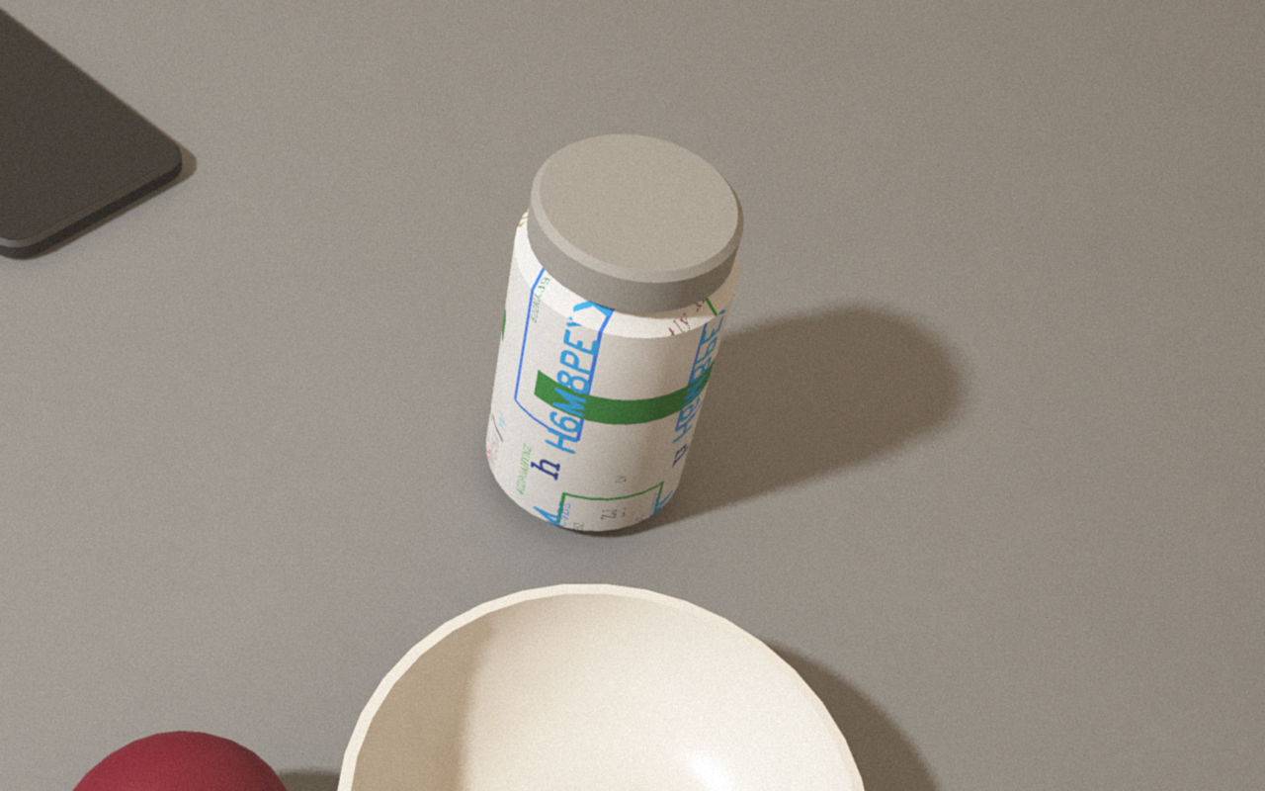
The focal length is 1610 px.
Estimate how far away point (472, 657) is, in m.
0.421
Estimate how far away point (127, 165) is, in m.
0.549
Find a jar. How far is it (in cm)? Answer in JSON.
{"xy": [611, 328], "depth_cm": 41.7}
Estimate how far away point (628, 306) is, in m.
0.413
